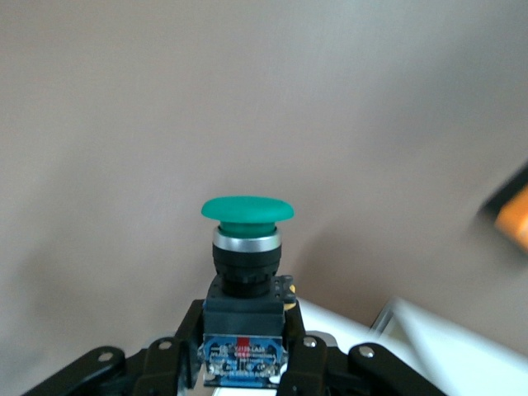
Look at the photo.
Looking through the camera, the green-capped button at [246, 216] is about 0.129 metres away.
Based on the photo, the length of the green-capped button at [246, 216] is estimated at 0.037 metres.
